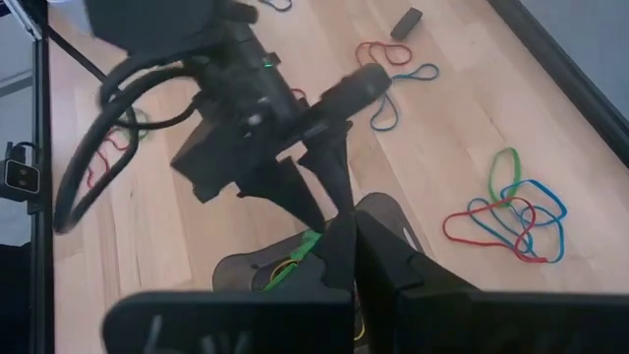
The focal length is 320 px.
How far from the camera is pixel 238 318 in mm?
33

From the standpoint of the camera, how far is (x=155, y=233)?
1.366 ft

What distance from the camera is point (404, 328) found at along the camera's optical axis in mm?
57

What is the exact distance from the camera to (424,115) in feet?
1.375

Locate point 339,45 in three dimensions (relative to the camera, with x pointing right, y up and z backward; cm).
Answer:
(4.0, 19.7, -48.2)

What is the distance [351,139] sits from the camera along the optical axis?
0.423 metres

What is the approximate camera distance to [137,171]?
0.456 m

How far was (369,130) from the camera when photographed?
424mm

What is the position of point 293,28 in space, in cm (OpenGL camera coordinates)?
(-3.2, 23.6, -50.8)

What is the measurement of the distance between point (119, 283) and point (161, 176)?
147mm

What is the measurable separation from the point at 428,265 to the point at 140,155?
1.602 ft

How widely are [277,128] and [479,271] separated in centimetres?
27.6

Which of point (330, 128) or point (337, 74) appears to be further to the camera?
point (337, 74)

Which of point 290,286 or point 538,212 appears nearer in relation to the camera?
point 290,286

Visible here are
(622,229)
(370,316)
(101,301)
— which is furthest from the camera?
(101,301)

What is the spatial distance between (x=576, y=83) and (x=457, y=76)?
13.8 centimetres

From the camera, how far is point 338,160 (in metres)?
0.238

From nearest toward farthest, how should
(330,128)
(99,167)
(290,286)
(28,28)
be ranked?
(290,286) < (330,128) < (99,167) < (28,28)

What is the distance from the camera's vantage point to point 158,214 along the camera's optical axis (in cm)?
42.5

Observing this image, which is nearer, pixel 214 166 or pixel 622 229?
pixel 214 166

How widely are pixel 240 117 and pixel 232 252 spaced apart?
24.9 cm

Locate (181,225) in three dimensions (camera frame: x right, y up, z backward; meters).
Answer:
(-0.173, -0.066, -0.415)

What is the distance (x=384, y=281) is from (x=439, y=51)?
46.3cm
